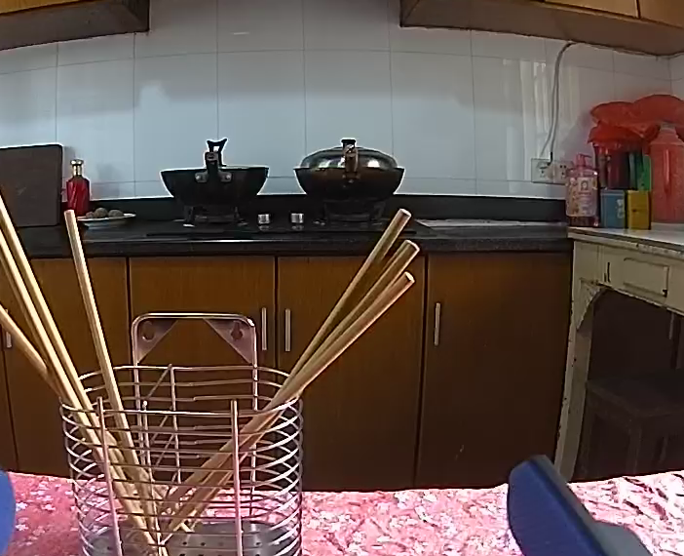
deeper of the spot at [612, 180] and the spot at [643, 314]:
the spot at [612, 180]
the spot at [421, 305] depth estimate:
1.5 metres
distant one of the spot at [141, 485], the spot at [629, 55]:
the spot at [629, 55]
viewer distance to the spot at [197, 144]:
1.9 metres
the spot at [12, 79] distance to camera:
1.8 metres
